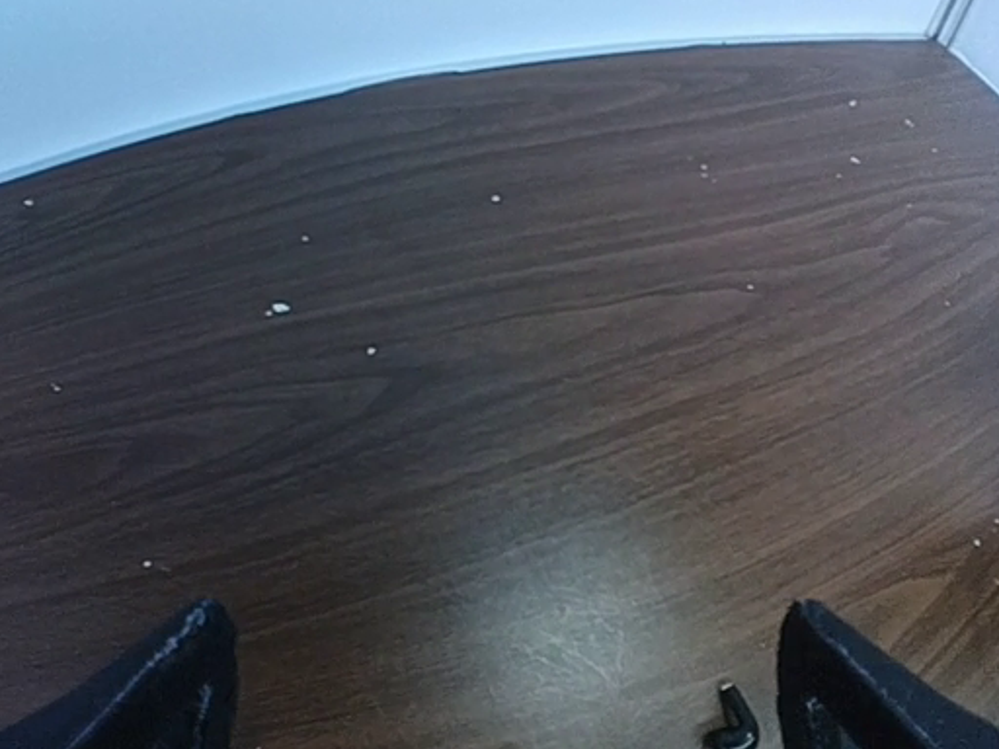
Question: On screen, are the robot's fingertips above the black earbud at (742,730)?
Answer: yes

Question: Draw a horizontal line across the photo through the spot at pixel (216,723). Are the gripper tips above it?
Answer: yes

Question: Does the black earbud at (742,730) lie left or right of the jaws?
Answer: right

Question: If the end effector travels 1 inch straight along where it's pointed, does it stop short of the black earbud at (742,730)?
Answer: yes

